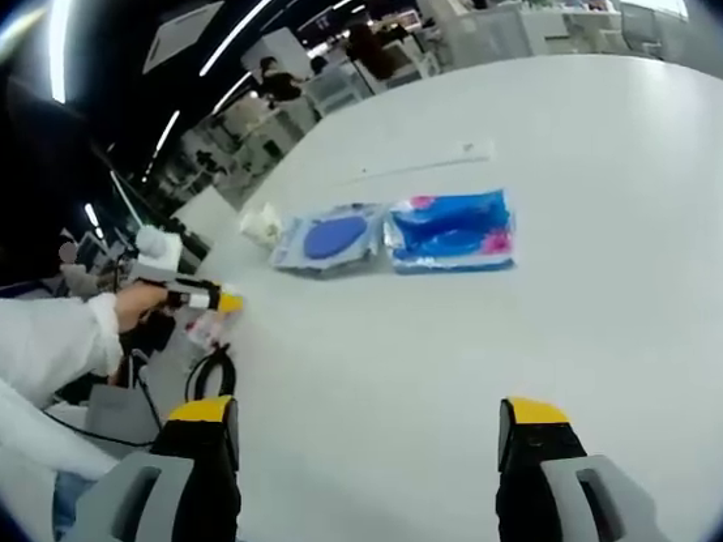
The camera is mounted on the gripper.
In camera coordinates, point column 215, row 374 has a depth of 36 centimetres.
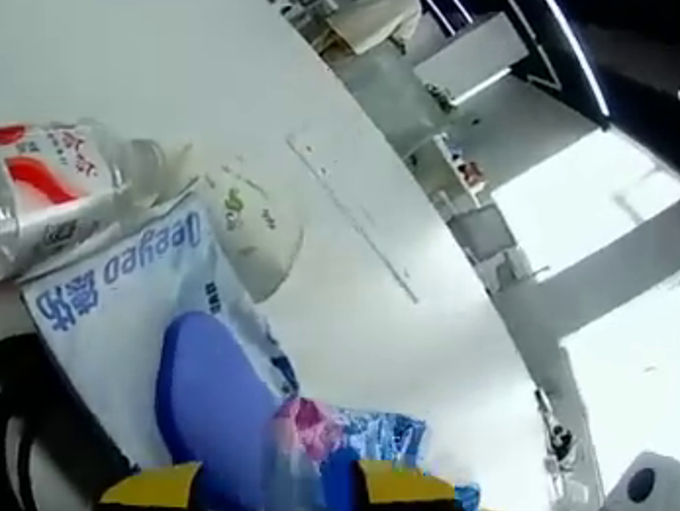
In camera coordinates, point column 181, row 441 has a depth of 14 centimetres.
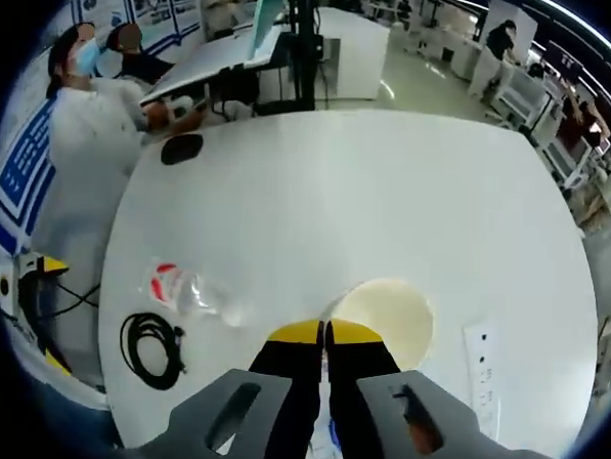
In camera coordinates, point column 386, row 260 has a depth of 26 centimetres.
